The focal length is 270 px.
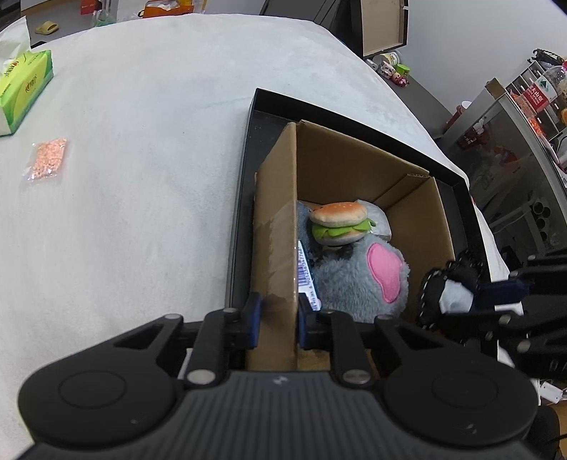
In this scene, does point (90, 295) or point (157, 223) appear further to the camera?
point (157, 223)

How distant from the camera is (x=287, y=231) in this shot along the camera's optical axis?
0.492 feet

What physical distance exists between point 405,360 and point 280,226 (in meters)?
0.112

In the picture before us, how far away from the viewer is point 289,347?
0.383ft

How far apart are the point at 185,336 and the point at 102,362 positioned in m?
0.038

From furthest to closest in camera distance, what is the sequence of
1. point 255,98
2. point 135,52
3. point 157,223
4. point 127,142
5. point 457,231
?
point 457,231
point 135,52
point 255,98
point 127,142
point 157,223

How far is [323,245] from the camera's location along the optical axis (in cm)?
21.1

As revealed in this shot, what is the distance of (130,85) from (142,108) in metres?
0.060

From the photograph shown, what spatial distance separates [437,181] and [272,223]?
40.1 centimetres

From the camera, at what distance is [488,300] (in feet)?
0.452

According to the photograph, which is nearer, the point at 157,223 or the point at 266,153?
the point at 157,223

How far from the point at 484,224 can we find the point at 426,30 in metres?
0.835

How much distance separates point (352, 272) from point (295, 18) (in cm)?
160.2

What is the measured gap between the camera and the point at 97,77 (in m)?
0.266

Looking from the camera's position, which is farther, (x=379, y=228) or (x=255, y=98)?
(x=255, y=98)

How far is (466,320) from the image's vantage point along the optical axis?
0.127 metres

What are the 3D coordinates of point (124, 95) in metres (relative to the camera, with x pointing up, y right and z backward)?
(0.178, -0.206, -0.269)

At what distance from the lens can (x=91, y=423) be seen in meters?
0.033

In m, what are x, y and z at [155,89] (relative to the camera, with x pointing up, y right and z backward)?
(0.189, -0.170, -0.290)

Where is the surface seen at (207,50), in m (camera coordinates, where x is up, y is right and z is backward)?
(0.313, -0.130, -0.370)

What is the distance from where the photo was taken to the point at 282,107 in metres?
0.319

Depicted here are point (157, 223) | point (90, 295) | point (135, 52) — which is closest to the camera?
point (90, 295)

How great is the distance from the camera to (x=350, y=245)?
20.1 cm
